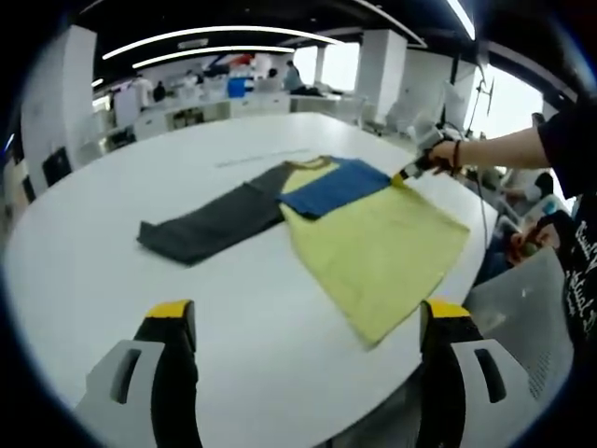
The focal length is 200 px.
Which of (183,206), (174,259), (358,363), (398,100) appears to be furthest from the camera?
(398,100)

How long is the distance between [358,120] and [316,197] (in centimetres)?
262.4

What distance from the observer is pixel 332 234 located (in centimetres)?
31.1

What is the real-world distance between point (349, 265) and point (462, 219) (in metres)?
0.365

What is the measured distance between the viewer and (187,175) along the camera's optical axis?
1.407 ft

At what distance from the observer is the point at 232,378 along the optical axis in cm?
13.8

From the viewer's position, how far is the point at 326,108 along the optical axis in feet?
8.716

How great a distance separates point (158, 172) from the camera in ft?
1.431

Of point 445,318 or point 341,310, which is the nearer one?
point 445,318

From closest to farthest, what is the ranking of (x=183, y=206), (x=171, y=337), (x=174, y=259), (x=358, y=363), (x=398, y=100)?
1. (x=171, y=337)
2. (x=358, y=363)
3. (x=174, y=259)
4. (x=183, y=206)
5. (x=398, y=100)

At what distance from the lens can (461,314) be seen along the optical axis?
2.89 inches

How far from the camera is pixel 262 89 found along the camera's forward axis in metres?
3.056

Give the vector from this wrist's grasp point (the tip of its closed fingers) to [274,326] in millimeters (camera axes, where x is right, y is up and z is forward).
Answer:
(-32, -65, 68)

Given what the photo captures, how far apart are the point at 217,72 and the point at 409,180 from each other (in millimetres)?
6193

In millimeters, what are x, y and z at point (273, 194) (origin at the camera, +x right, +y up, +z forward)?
(-63, 49, 379)

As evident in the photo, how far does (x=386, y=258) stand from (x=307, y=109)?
10.181 ft

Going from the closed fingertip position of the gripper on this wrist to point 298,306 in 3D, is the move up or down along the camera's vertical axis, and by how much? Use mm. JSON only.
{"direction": "down", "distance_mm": 49}

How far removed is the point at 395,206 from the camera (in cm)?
39.4

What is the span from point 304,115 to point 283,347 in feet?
3.923

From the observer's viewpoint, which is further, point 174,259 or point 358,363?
point 174,259

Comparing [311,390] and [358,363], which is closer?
[311,390]

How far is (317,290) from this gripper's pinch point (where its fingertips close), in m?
0.115

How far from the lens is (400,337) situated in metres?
0.185

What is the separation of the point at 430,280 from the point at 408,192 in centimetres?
26.6

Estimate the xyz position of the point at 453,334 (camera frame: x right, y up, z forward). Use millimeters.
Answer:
(68, -53, 60)

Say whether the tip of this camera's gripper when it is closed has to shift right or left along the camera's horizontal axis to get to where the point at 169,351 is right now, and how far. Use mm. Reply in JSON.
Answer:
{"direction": "left", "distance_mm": 53}

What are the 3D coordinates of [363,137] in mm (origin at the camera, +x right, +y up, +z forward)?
(256, 368, 811)
